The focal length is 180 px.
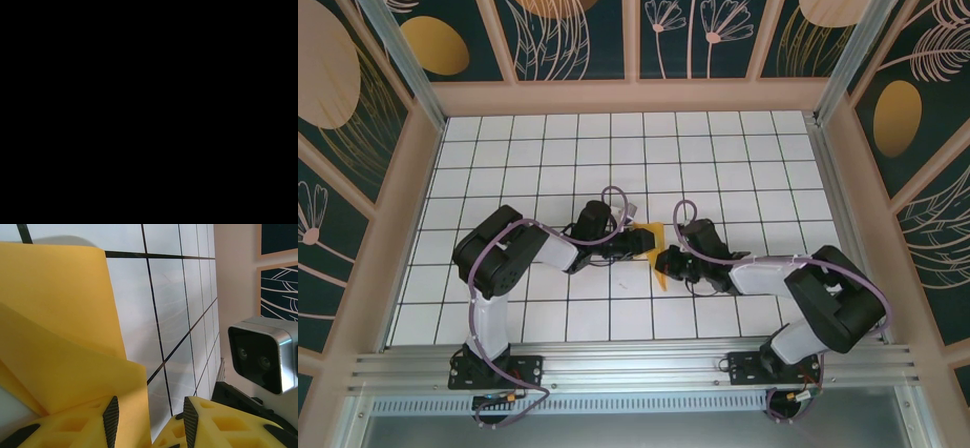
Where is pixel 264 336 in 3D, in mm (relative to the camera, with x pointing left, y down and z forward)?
(-68, 0, 107)

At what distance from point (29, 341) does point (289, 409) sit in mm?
160

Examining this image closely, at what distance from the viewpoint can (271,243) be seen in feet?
1.582

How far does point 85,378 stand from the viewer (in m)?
0.084

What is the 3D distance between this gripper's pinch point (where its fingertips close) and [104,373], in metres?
0.028

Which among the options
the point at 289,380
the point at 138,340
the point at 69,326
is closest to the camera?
the point at 69,326

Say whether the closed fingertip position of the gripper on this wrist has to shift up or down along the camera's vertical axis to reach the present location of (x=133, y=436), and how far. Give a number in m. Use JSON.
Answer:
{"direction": "down", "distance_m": 0.030}

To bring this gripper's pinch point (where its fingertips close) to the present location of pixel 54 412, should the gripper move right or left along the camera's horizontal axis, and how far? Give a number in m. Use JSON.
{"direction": "left", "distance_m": 0.041}

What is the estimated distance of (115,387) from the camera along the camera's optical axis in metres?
0.098

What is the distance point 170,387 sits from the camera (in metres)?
0.200

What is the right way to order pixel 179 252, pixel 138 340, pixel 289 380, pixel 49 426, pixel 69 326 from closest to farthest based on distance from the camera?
1. pixel 49 426
2. pixel 69 326
3. pixel 289 380
4. pixel 138 340
5. pixel 179 252

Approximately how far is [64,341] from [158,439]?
0.087 m

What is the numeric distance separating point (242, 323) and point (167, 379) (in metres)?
0.095

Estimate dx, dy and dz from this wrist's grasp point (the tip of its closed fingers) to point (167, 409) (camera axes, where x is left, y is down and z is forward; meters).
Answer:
(-0.019, 0.041, 0.098)

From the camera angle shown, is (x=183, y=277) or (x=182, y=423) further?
(x=183, y=277)

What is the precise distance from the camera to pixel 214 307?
1.531ft

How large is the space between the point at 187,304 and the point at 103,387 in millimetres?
194

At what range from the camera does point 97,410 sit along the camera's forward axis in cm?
7.3

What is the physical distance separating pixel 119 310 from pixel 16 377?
70 mm

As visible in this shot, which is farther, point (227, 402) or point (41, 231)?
point (227, 402)

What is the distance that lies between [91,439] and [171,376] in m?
0.152

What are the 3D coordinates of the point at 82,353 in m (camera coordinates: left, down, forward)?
(0.030, 0.008, 0.083)

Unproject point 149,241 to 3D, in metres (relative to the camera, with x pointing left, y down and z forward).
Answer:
(-0.001, -0.082, 0.158)

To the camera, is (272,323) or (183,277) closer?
(272,323)

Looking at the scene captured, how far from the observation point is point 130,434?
0.382 ft

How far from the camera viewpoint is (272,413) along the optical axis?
13.3 centimetres

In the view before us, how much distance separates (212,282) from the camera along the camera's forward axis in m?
0.433
